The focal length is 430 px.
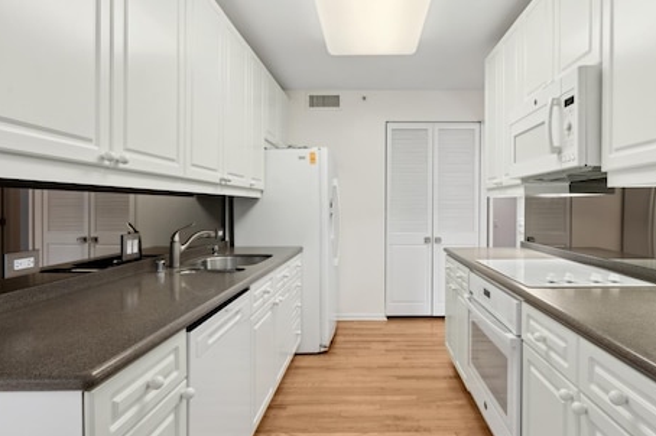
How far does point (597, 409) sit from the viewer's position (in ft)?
3.59

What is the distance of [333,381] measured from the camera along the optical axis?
308 centimetres

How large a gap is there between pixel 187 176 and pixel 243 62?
126 cm

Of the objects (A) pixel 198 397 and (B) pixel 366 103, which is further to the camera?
(B) pixel 366 103

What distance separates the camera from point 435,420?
2440mm

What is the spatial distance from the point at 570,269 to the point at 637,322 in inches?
41.2

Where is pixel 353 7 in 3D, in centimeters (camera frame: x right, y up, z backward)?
(15, 117, -237)

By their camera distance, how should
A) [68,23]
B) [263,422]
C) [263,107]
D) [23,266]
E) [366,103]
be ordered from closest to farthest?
1. [68,23]
2. [23,266]
3. [263,422]
4. [263,107]
5. [366,103]

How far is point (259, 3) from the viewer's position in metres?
2.71

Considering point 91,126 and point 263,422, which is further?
point 263,422

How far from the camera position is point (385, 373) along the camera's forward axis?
10.4 ft

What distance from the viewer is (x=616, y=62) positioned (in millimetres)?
1549

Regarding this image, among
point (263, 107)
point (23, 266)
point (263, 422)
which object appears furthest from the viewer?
point (263, 107)

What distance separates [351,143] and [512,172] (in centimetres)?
235

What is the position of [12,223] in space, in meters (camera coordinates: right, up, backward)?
(-1.05, -0.02, -1.58)

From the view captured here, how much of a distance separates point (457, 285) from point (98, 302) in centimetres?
213

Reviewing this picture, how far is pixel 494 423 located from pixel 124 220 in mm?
2092

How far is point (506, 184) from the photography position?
2822mm

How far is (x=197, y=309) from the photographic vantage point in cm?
151

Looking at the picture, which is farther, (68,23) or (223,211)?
(223,211)

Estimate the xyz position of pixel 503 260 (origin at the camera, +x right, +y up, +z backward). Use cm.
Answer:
(107, -26, -249)

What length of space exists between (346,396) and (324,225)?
1408 mm

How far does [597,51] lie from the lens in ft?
5.50
